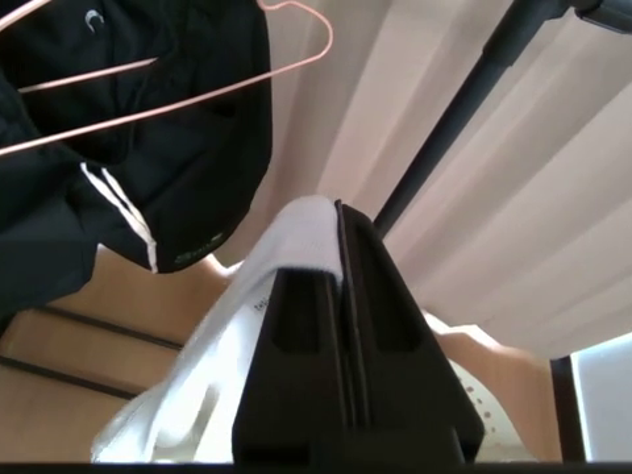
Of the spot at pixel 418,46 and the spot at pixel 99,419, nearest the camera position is the spot at pixel 418,46.
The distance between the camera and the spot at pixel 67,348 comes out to 116.3 cm.
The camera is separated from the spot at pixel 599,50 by 68.6 cm.
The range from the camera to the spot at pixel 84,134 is 43.8 cm.
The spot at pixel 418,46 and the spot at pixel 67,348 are 115.9 cm apart.
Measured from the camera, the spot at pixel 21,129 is 37.3 cm away.
